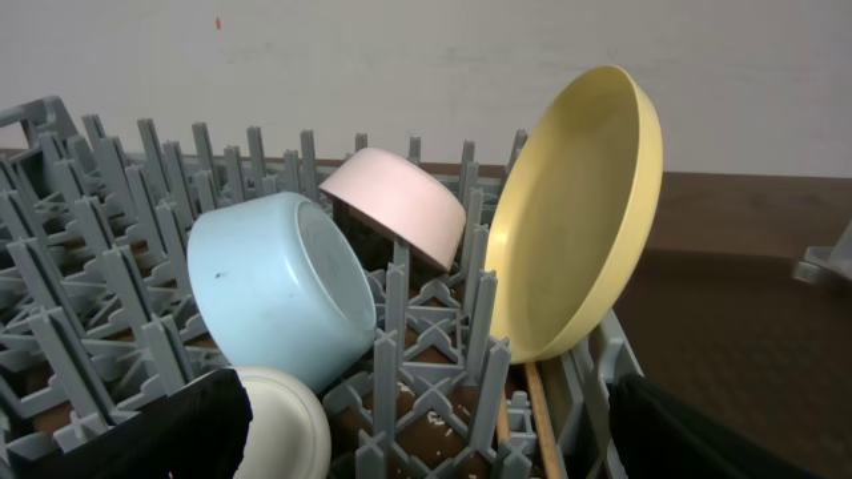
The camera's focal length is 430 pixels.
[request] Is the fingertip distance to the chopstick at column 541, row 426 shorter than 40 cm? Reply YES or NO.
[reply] YES
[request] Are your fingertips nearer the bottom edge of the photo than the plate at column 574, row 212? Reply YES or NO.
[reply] YES
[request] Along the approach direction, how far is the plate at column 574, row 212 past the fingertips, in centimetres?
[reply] 18.6 cm
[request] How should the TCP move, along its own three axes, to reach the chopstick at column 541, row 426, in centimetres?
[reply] 6.4 cm right, 13.1 cm down and 10.3 cm forward
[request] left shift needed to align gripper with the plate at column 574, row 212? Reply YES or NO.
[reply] NO
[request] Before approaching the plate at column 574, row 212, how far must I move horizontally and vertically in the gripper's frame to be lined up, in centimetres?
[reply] 9.3 cm right and 3.4 cm down
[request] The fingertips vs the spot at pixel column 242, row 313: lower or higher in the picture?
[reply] lower
